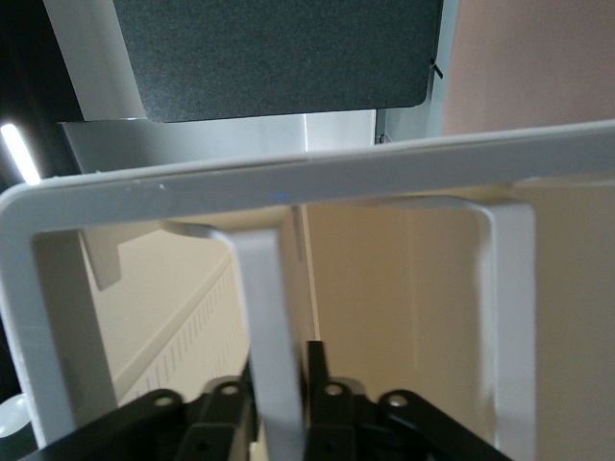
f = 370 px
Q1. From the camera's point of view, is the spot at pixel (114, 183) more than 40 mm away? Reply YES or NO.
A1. YES

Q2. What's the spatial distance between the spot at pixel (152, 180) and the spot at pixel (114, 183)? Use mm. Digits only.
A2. 9

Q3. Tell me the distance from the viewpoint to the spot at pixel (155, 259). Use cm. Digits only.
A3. 18.2

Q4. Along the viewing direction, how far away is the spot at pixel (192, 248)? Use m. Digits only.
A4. 0.243

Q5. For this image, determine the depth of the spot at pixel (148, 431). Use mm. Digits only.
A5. 100

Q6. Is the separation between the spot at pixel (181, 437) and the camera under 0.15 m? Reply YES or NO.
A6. YES

